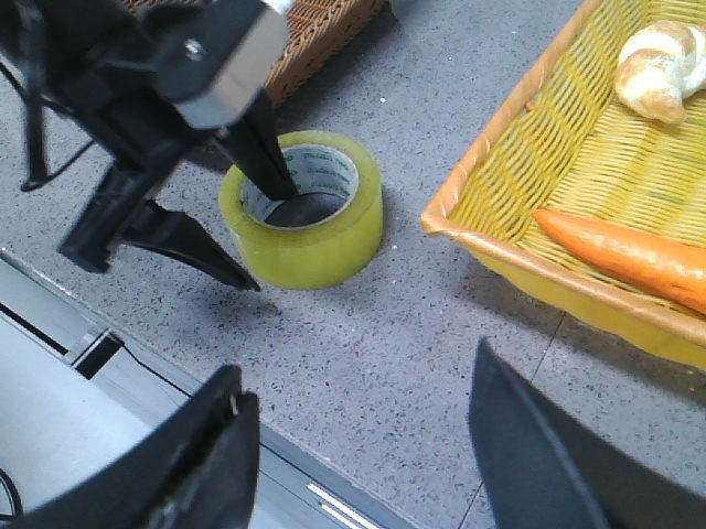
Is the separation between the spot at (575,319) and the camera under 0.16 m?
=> nope
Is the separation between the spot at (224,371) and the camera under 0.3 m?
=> yep
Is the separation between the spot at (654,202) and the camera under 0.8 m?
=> yep
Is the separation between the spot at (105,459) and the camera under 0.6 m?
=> nope
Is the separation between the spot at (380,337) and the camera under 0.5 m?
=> yep
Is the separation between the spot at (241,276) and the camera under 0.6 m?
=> yep
